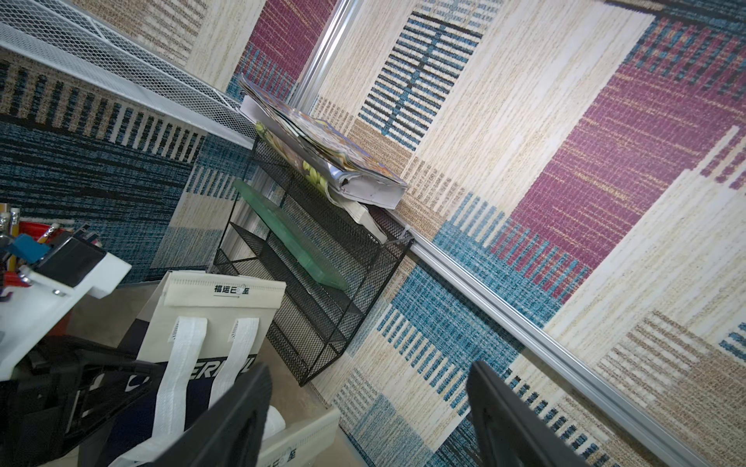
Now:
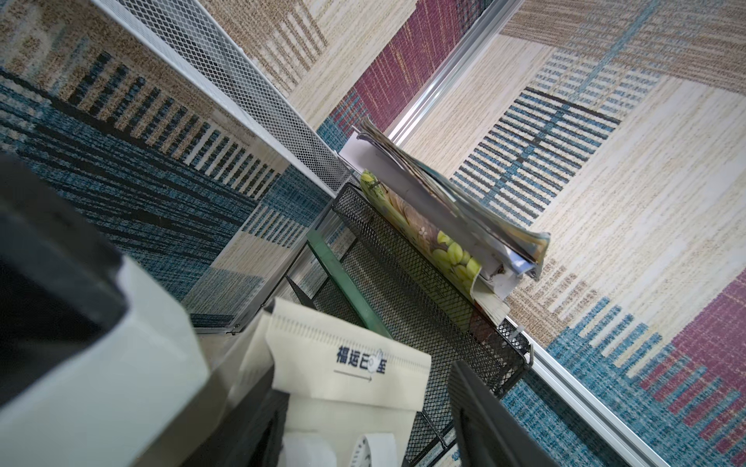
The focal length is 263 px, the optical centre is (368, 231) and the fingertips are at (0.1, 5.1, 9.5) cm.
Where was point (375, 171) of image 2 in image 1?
[263, 120]
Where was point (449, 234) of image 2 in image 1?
[308, 162]
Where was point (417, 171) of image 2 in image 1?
[274, 117]
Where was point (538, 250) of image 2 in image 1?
[341, 161]
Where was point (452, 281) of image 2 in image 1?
[330, 198]
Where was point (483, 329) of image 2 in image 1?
[363, 230]
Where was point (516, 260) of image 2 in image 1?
[333, 171]
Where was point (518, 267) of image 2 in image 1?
[334, 175]
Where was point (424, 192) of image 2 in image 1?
[284, 132]
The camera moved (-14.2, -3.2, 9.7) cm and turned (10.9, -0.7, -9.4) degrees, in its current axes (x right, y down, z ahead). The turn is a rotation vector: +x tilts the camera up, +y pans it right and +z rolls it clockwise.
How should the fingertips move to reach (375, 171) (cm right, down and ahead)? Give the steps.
In image 1: (263, 120)
Lens distortion: small
With the camera's turn undone = (263, 120) rotated by (-10.9, 0.7, 9.4) degrees = (287, 161)
Shift in x = 287 − 375 = -88 px
Pixels from centre = 287 − 368 = -81 px
Depth = (focal length × move right − pixels from centre × move ahead) / shift = (263 × (-14.2) − (-81) × 9.7) / (-88) = (-3734.6 − (-785.7)) / (-88) = -2948.9 / (-88) = 33.5 cm
Right of the camera ≈ 0.8 cm
Down from the camera ≈ -7.1 cm
Offset = (right, down, depth) − fingertips = (0.8, -7.1, 33.5) − (0.1, 5.1, 9.5) = (0.7, -12.2, 24.0) cm
If I closed now, would that point be between the fingertips? no
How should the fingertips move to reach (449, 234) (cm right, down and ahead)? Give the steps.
In image 1: (308, 162)
Lens distortion: small
With the camera's turn undone = (308, 162) rotated by (-10.9, 0.7, 9.4) degrees = (321, 205)
Shift in x = 321 − 449 = -128 px
Pixels from centre = 321 − 368 = -47 px
Depth = (focal length × move right − pixels from centre × move ahead) / shift = (263 × (-14.2) − (-47) × 9.7) / (-128) = (-3734.6 − (-455.9)) / (-128) = -3278.7 / (-128) = 25.6 cm
Right of the camera = (x − centre x) × depth / focal length = (449 − 368) × 25.6 / 263 = 7.9 cm
Down from the camera = (y − centre y) × depth / focal length = (234 − 231) × 25.6 / 263 = 0.3 cm
Offset = (right, down, depth) − fingertips = (7.9, 0.3, 25.6) − (0.1, 5.1, 9.5) = (7.8, -4.8, 16.1) cm
If I closed now, would that point be between the fingertips? no
